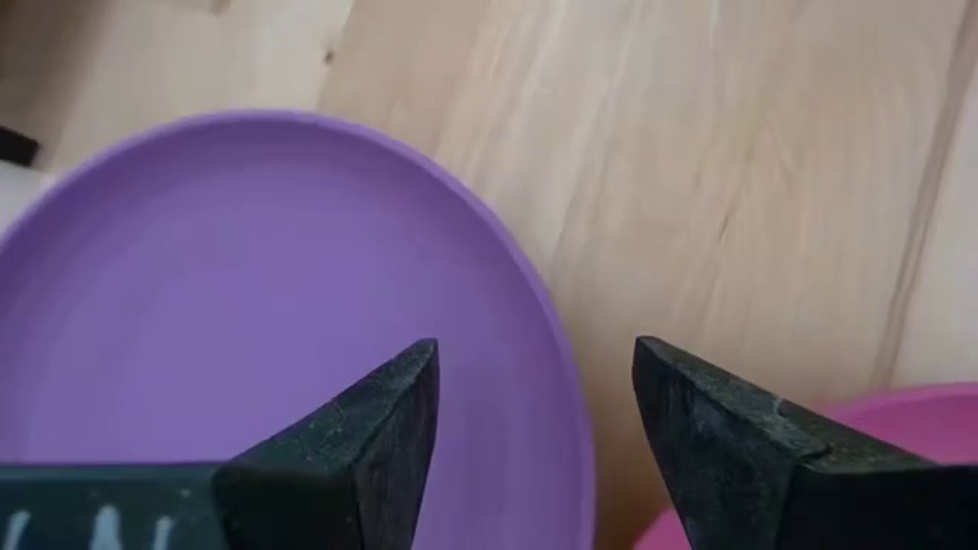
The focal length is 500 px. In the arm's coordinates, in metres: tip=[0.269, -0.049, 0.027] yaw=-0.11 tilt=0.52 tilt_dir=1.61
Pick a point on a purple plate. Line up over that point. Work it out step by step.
Purple plate: at (229, 306)
Going straight down, the gripper lands at: (538, 365)
Gap right in the picture ≈ -0.099 m
Gap up in the picture ≈ 0.018 m
Picture right, in the arm's axes = (cos(yaw), sin(yaw)) = (cos(-0.11), sin(-0.11)) = (0.994, -0.110)
Picture up, in the arm's axes = (-sin(yaw), cos(yaw)) = (0.110, 0.994)
Move = gap right × picture right + gap up × picture up = -0.099 × (0.994, -0.110) + 0.018 × (0.110, 0.994) = (-0.096, 0.029) m
New position = tip + move = (0.269, -0.049) + (-0.096, 0.029) = (0.173, -0.020) m
Distance to move = √((-0.096)² + 0.029²) = 0.100 m
Lined up before moving (within 0.02 m)? 0.100 ≥ 0.02, so no
